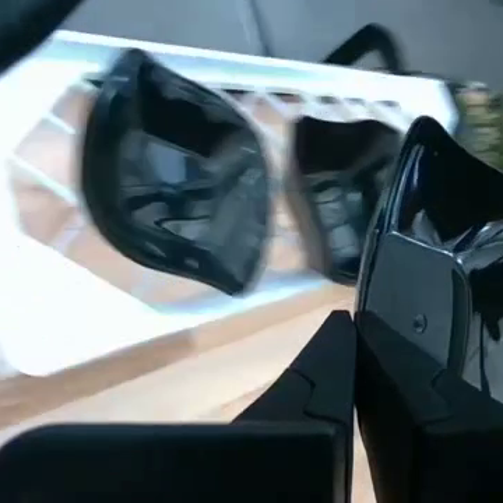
the glossy black leaf-shaped mini plate at (175,173) real width: 81 millimetres
estimated depth of the glossy black leaf-shaped mini plate at (175,173): 203 millimetres
